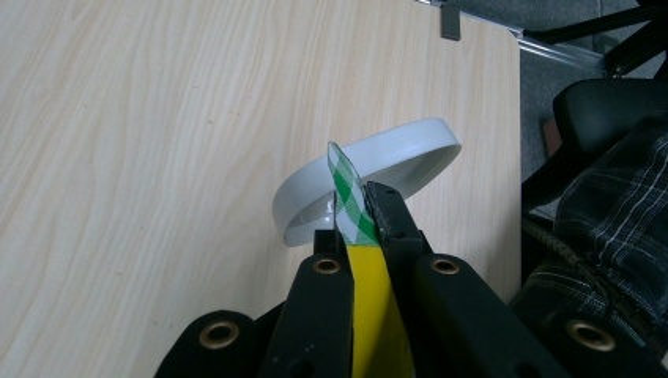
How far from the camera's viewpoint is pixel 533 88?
1.218 metres

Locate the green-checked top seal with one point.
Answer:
(352,207)

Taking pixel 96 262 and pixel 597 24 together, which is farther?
pixel 597 24

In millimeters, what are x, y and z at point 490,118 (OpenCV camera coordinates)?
(158, -71, 344)

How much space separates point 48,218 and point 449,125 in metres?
0.342

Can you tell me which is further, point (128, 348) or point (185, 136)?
point (185, 136)

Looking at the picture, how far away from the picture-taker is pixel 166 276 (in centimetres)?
25.0

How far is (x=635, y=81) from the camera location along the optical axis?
34.6cm

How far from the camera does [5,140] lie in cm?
25.7

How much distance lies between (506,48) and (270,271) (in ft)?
1.129

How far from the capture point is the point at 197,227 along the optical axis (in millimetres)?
263

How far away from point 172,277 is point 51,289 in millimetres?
79

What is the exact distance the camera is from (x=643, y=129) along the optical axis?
0.276 m

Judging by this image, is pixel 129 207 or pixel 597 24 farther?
pixel 597 24

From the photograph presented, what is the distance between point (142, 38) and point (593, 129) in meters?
0.422

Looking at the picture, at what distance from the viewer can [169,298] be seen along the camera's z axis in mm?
246

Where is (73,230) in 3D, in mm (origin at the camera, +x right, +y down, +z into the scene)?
(-190, 30, 247)

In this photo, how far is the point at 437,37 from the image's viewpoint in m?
0.362
